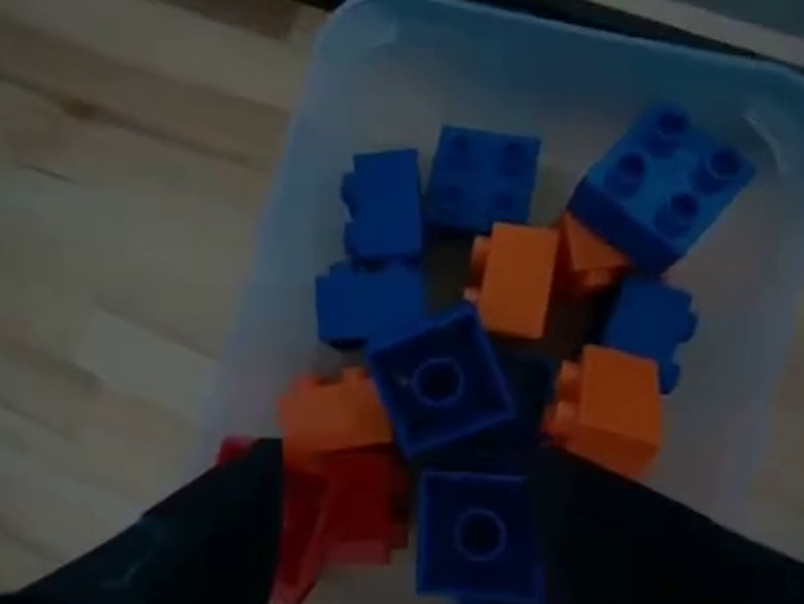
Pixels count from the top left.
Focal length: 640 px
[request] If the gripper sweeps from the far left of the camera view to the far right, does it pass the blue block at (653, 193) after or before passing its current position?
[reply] After.
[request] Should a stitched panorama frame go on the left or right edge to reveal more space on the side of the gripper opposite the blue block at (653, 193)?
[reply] Left.
